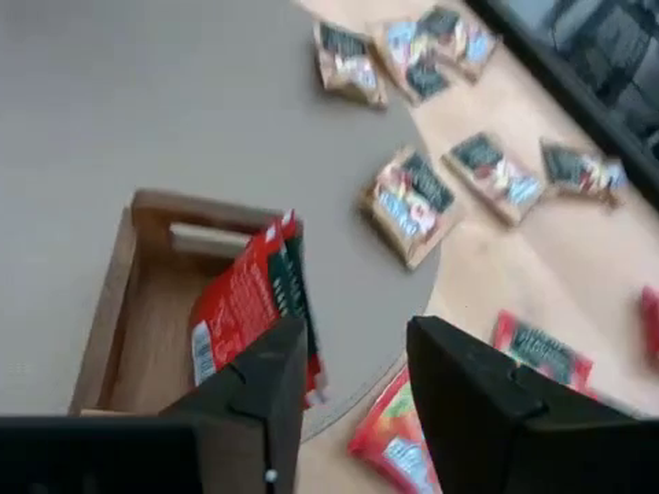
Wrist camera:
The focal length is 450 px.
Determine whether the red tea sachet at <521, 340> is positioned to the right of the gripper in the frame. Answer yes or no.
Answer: Yes.
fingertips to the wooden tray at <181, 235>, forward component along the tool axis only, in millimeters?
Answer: It's 85 mm.
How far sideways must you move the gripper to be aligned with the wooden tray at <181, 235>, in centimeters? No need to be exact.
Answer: It's 7 cm to the left.
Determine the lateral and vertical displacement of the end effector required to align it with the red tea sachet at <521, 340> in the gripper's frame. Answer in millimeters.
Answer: The gripper should go 116 mm to the right and 92 mm down.
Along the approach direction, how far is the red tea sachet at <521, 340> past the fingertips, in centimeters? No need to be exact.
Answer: About 14 cm.
